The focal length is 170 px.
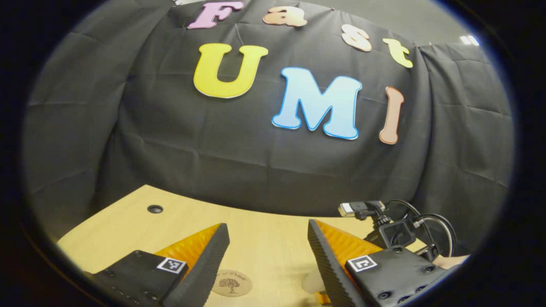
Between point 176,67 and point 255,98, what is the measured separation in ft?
1.554

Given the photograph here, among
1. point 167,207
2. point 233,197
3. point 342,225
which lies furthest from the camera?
point 233,197

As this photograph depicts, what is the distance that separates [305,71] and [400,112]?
2.035 ft

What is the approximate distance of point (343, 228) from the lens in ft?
1.987

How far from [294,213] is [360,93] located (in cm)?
77.8

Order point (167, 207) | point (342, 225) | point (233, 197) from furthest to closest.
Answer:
point (233, 197), point (342, 225), point (167, 207)

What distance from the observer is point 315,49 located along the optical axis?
71.7 centimetres

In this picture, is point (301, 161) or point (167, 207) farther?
point (301, 161)

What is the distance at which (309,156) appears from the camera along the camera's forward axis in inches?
29.51

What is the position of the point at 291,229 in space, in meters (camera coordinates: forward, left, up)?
(0.576, -0.075, -0.331)

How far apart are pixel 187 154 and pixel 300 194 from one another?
1.922 feet

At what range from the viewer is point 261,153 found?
0.745 m

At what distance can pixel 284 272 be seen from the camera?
0.325 metres

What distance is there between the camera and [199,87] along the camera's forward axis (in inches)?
26.78

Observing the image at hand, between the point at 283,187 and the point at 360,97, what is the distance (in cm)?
65.4

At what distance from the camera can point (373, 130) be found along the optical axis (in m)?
0.735

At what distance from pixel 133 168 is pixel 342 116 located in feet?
3.801

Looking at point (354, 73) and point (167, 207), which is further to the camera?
point (354, 73)

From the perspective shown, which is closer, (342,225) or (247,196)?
(342,225)

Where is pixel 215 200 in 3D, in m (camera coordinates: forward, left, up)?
(0.753, 0.280, -0.265)

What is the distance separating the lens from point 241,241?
44.5 centimetres

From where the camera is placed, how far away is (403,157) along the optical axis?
2.507 ft

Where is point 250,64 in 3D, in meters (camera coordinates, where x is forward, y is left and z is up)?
(0.699, 0.107, 0.491)
